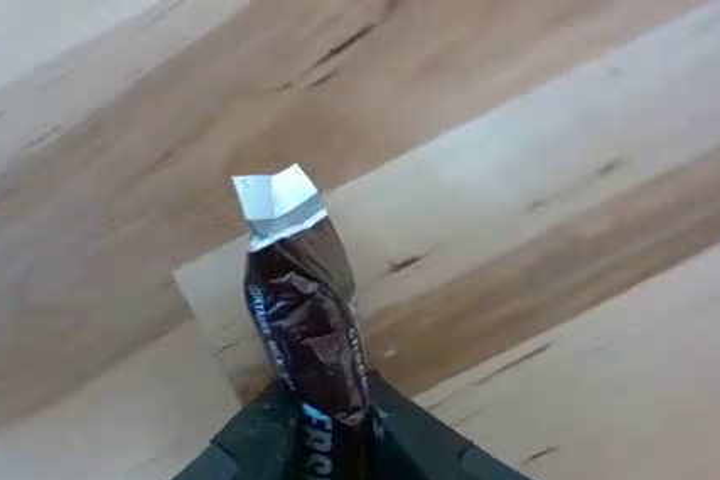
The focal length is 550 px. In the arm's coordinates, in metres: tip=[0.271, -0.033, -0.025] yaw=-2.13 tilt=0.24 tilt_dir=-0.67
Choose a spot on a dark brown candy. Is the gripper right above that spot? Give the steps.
Dark brown candy: at (311, 361)
Where the gripper would land: (330, 402)
Gap right in the image ≈ -0.006 m
Gap up in the image ≈ 0.013 m
Image right, in the arm's axes = (cos(yaw), sin(yaw)) = (cos(-2.13), sin(-2.13)) = (-0.531, -0.848)
Image up, in the arm's axes = (-sin(yaw), cos(yaw)) = (0.848, -0.531)
Move = gap right × image right + gap up × image up = -0.006 × (-0.531, -0.848) + 0.013 × (0.848, -0.531) = (0.014, -0.002) m
New position = tip + move = (0.271, -0.033) + (0.014, -0.002) = (0.285, -0.035) m
Distance to move = √(0.014² + (-0.002)²) = 0.014 m
Lined up (within 0.02 m)? 0.014 < 0.02, so yes
